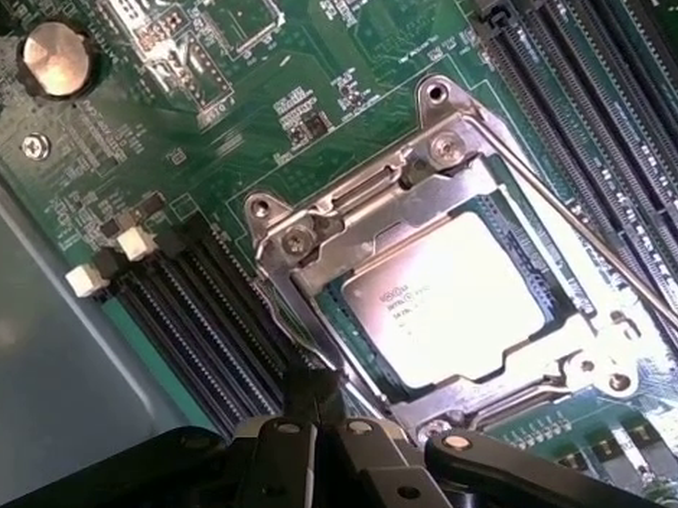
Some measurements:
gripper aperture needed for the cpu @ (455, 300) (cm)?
4.2 cm

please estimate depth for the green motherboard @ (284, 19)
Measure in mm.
148 mm

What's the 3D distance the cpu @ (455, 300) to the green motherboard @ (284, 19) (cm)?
8.7 cm

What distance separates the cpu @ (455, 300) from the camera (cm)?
15.2 cm

